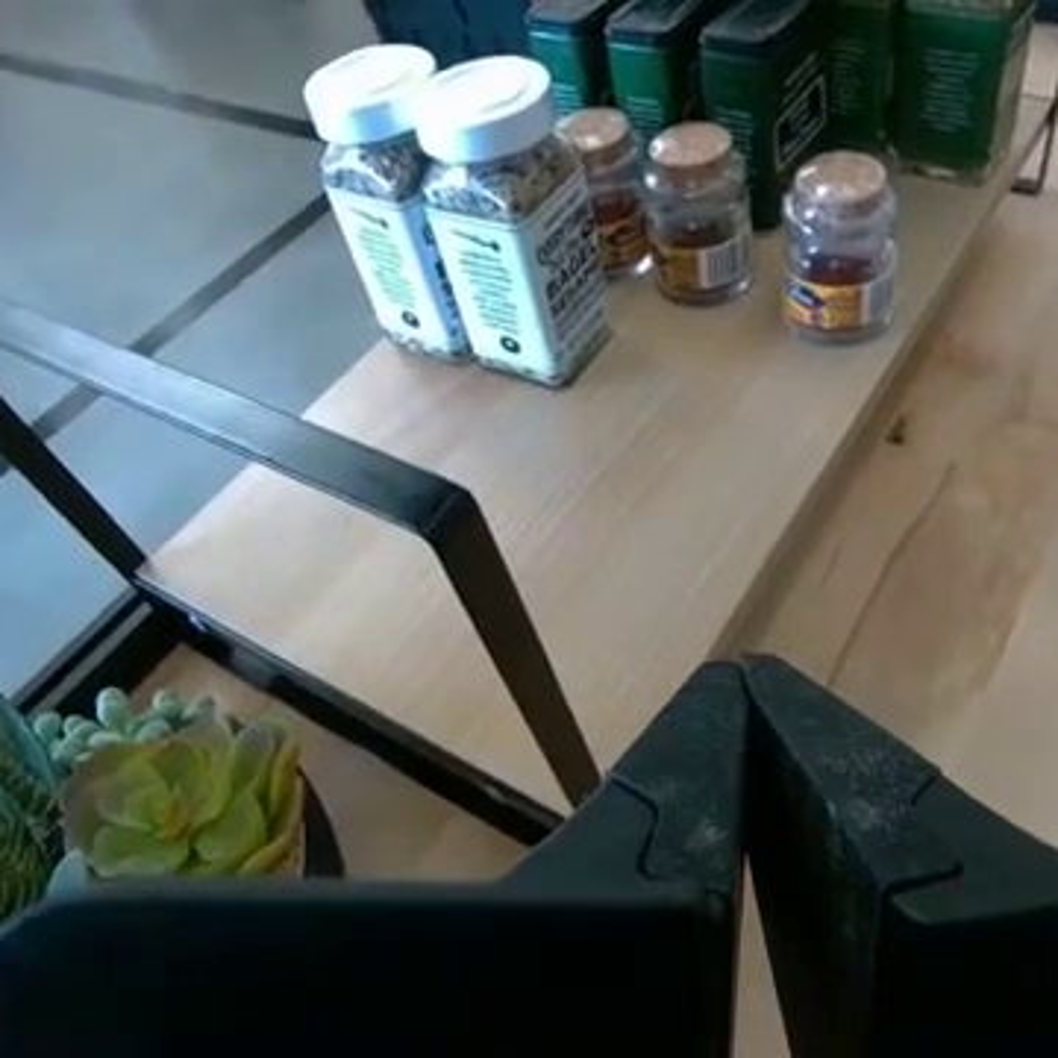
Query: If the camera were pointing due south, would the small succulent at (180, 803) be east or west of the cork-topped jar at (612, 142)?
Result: East.
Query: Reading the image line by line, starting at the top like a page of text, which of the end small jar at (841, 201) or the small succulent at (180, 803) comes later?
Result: The small succulent.
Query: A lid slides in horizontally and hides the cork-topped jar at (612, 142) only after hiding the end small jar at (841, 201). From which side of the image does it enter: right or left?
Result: Right.
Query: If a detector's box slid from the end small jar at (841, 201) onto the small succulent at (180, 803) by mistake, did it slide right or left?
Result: Left.
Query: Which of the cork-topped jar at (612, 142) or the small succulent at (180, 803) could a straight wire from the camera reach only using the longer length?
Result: The cork-topped jar.
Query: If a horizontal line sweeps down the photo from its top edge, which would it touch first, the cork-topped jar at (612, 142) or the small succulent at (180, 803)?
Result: The cork-topped jar.
